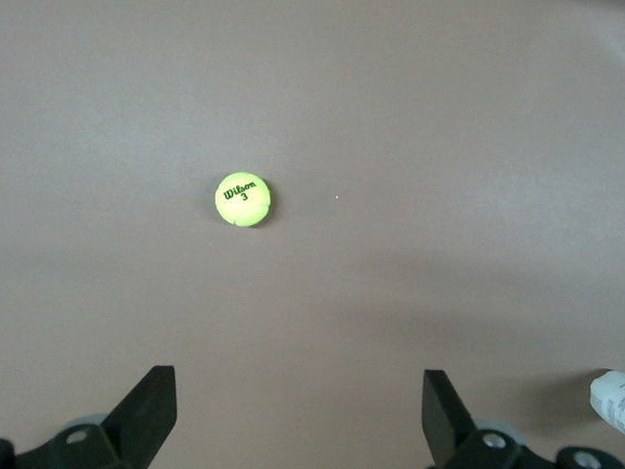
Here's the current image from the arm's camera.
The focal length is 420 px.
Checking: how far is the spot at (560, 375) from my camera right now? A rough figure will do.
The camera is separated from the spot at (560, 375) by 59 centimeters.
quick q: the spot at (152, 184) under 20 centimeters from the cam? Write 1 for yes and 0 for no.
0
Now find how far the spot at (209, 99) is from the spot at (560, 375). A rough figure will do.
Taking depth into account, the spot at (560, 375) and the spot at (209, 99) are 63 centimeters apart.
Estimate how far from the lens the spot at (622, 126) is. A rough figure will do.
From the look of it, the spot at (622, 126) is 56 centimeters from the camera.
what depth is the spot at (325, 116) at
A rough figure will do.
From where the picture was taken, the spot at (325, 116) is about 57 centimeters away.
